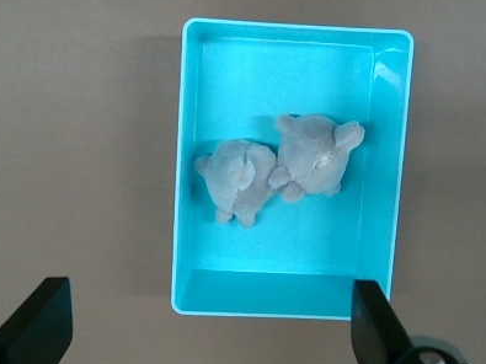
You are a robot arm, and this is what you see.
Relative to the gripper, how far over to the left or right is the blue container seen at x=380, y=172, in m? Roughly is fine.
right: 0.18 meters
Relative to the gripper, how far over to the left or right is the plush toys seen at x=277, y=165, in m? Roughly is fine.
right: 0.05 meters
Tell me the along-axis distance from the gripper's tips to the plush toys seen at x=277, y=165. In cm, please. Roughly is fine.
40 centimeters
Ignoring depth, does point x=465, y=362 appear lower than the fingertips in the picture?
yes
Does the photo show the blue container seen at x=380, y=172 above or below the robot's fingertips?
above
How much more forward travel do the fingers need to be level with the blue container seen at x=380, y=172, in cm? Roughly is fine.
40 centimeters
